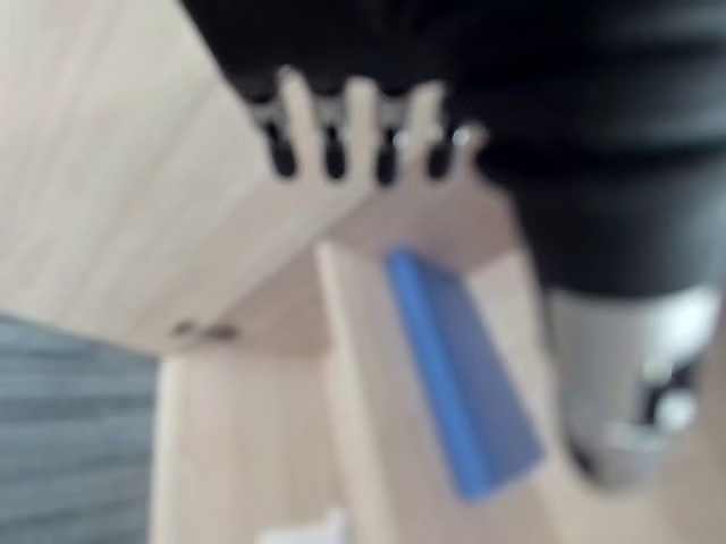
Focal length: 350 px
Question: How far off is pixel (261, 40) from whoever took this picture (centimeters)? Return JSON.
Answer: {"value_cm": 7.8}

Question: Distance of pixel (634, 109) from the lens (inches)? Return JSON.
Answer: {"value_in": 2.0}

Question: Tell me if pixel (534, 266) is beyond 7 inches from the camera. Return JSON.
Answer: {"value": false}

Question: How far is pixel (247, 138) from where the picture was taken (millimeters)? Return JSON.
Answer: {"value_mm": 295}

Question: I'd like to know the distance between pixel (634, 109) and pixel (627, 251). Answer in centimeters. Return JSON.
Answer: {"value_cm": 3.5}

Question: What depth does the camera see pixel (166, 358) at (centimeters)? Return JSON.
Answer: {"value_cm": 58.1}

